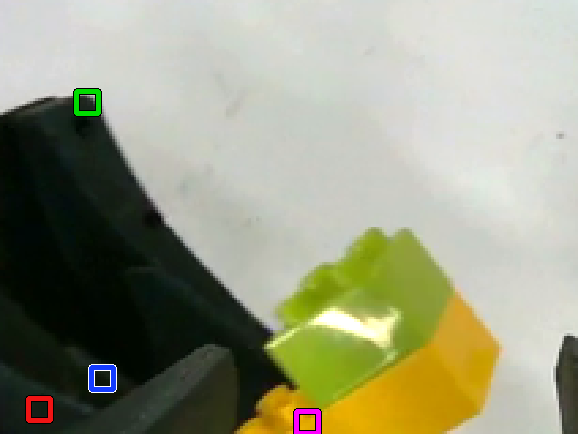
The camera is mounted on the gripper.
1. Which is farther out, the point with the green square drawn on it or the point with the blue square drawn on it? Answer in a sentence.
In terms of distance to the camera, between the point with the green square drawn on it and the point with the blue square drawn on it the larger belongs to the point with the green square drawn on it.
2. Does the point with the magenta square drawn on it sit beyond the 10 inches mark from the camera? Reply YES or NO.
NO.
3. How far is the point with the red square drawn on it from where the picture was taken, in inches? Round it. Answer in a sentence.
The distance from the camera to the point with the red square drawn on it is 8 inches.
